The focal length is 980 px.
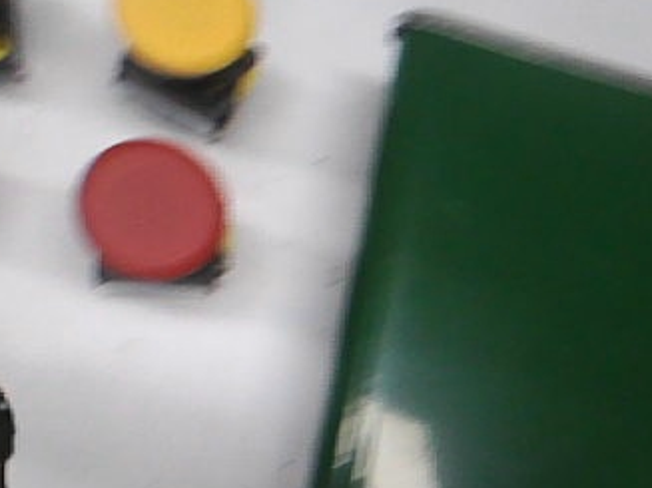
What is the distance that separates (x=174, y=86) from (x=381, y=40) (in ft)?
0.288

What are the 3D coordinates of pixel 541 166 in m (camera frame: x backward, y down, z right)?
(-0.274, -0.022, 0.061)

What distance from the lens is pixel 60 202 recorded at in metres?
0.321

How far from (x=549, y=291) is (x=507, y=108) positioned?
5.3 cm

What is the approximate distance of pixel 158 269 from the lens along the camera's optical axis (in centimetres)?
25.0

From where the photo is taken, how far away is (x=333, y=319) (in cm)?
32.6

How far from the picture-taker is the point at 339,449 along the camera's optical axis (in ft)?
0.829

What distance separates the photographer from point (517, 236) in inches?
10.58

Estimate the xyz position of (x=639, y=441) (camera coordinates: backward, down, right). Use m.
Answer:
(-0.263, 0.053, 0.084)

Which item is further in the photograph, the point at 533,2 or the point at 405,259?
the point at 533,2

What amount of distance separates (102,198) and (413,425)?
99 millimetres

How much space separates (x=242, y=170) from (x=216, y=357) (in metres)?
0.064

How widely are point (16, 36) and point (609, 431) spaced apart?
209 millimetres

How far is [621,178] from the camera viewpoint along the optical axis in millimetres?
276

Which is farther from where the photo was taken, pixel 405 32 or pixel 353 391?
pixel 405 32

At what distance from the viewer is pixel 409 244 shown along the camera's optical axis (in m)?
0.264

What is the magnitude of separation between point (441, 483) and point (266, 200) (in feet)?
0.392

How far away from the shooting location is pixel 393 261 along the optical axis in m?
0.263

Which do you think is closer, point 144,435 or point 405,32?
point 405,32

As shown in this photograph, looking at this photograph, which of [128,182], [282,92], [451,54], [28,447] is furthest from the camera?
[282,92]

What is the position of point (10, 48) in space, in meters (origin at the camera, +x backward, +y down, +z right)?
(-0.297, -0.059, -0.095)

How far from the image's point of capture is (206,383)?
12.45 inches

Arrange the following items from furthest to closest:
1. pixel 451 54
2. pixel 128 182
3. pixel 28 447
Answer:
pixel 28 447
pixel 451 54
pixel 128 182
